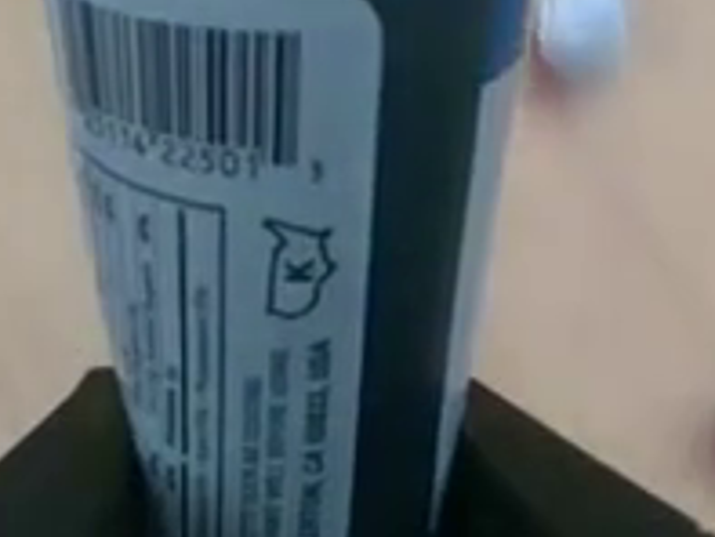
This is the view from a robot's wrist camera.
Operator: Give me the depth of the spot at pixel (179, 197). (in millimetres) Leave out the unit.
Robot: 68
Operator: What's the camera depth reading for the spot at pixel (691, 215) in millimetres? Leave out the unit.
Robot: 282
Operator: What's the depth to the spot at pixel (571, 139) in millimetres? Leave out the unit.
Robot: 285
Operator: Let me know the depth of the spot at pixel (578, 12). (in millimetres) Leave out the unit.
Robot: 249
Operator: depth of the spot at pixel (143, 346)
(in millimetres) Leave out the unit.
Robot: 77
